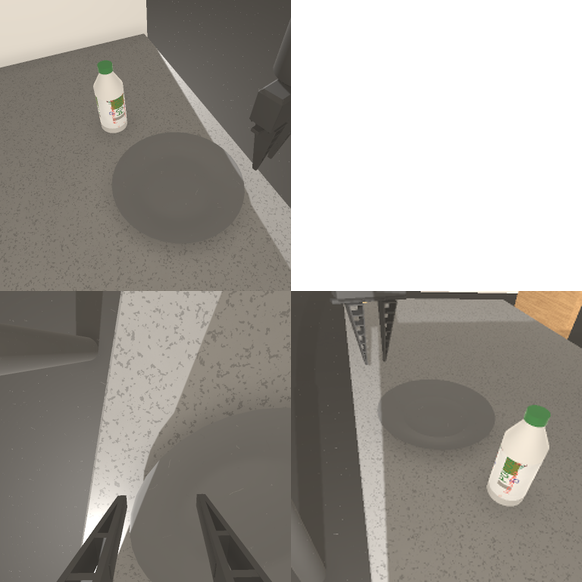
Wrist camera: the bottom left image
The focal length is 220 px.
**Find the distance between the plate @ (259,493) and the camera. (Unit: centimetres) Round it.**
22

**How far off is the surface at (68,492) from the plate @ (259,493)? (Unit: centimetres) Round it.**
114

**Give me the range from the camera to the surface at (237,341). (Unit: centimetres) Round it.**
17

